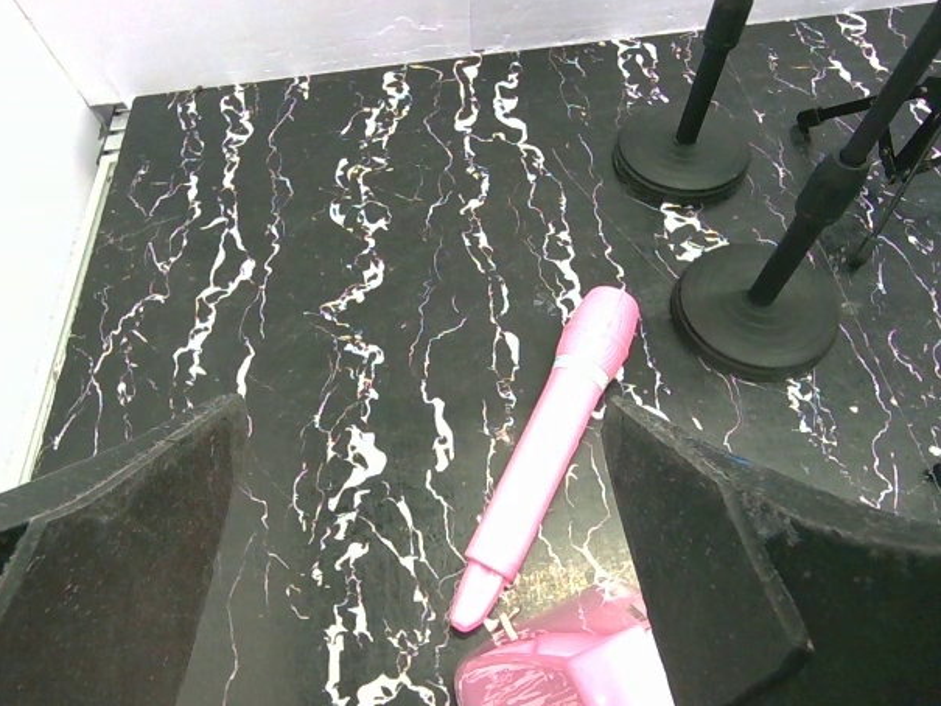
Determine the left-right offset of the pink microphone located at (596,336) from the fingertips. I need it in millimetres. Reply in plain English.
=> With respect to the gripper tips, the lateral displacement of the pink microphone located at (596,336) is 107 mm to the right.
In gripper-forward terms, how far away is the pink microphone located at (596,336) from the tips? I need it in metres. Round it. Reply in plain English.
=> Only counting the approach direction, the pink microphone located at (596,336) is forward of the fingertip plane by 0.17 m.
